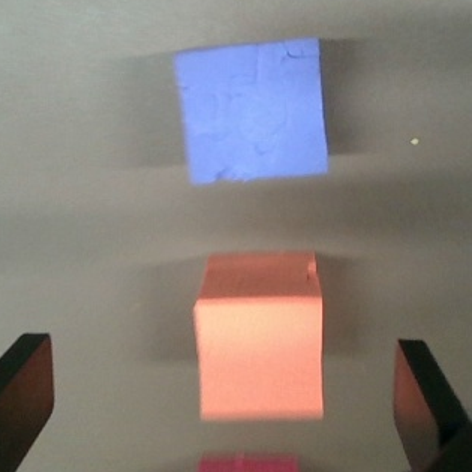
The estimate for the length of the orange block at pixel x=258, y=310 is 8.6 centimeters.
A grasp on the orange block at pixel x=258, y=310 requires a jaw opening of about 5.8 centimeters.
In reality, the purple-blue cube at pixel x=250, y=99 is 6.0 centimeters wide.
